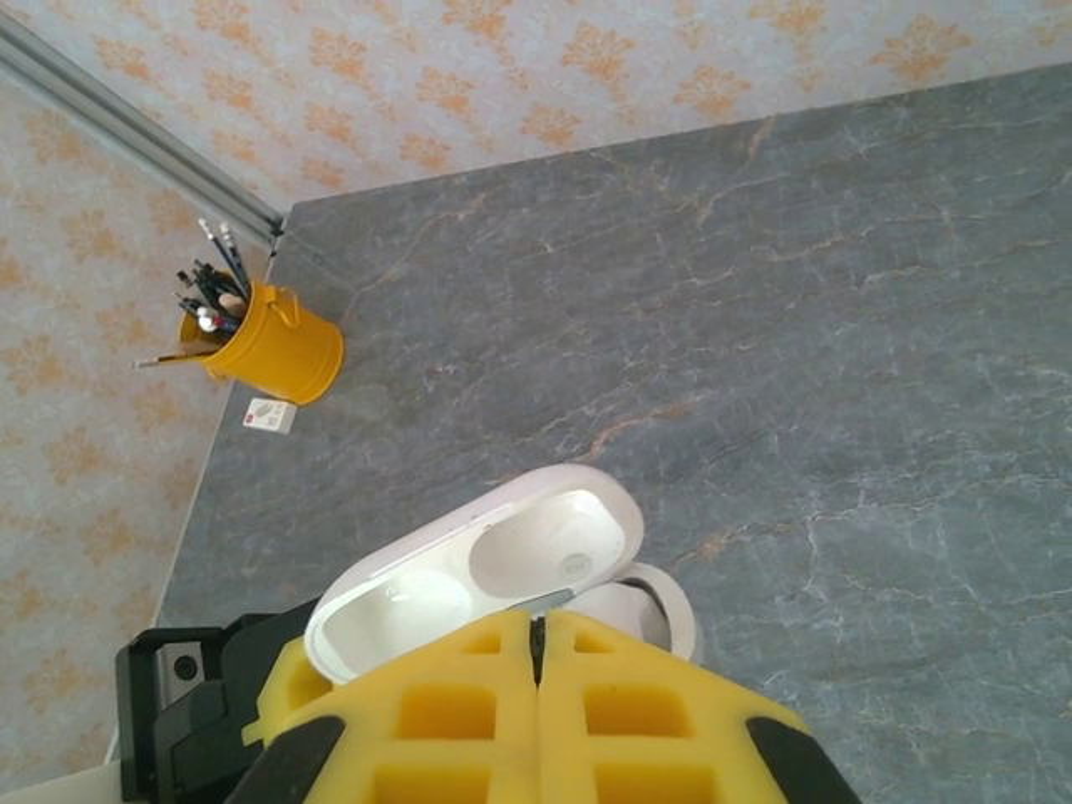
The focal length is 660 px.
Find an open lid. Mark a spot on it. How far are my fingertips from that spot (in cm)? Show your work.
Where the fingertips would meet: at (545, 642), depth ≈ 9.3 cm
Open lid: at (486, 577), depth ≈ 10.6 cm
Ahead = object depth - fingertip depth = 10.6 - 9.3 = 1.3 cm
Right of the fingertips ≈ -0.9 cm
Down from the fingertips ≈ -0.6 cm
Total distance = √(ahead² + right² + down²) = √(1.3² + (-0.9)² + (-0.6)²) = 1.7 cm
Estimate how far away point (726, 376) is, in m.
0.464
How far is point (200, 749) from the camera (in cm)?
13.0
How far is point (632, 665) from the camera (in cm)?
7.3
